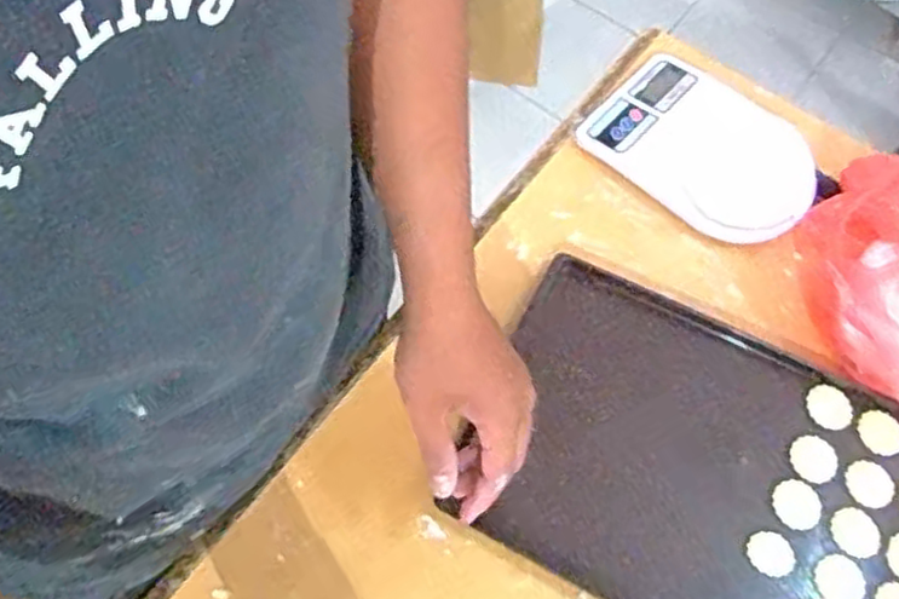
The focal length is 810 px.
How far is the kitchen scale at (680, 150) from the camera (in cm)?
74.6
